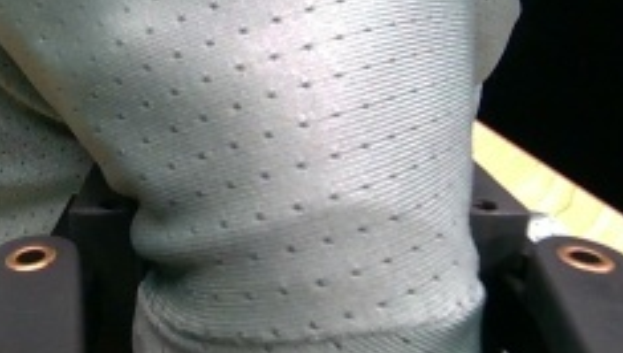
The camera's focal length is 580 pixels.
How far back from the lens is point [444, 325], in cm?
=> 7.3 centimeters
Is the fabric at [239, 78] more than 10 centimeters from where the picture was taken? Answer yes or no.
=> no
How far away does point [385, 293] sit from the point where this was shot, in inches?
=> 2.8 inches
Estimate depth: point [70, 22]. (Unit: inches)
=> 2.7 inches
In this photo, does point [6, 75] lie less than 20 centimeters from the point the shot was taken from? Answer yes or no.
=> yes
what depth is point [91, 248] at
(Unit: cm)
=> 7.5 centimeters
